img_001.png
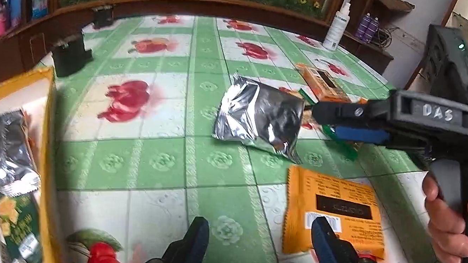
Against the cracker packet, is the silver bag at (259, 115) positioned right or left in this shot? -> left
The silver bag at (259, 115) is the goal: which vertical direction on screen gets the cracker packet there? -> up
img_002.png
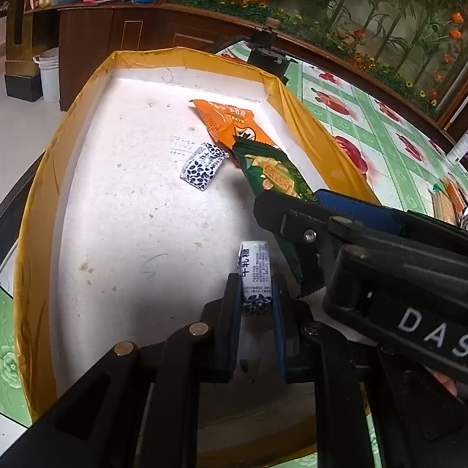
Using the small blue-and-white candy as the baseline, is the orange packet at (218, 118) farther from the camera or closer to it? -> farther
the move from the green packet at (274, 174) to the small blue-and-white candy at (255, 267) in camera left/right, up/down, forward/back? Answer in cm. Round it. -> left: 1, down: 5 and back: 2
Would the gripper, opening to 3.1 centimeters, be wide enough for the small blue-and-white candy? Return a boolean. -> true
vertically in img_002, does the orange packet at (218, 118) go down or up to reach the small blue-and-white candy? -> down
